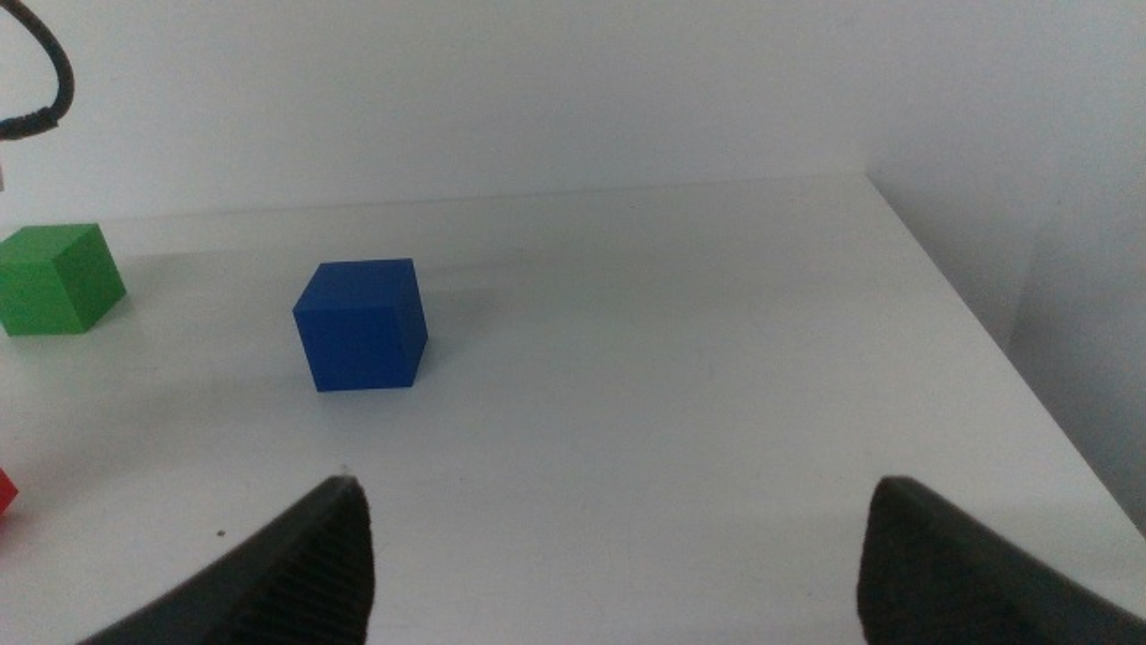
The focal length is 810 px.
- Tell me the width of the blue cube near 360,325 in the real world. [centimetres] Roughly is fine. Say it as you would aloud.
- Seven centimetres
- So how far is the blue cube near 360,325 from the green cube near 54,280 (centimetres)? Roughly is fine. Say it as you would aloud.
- Twenty-one centimetres
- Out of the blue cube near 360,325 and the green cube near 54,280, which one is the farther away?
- The green cube
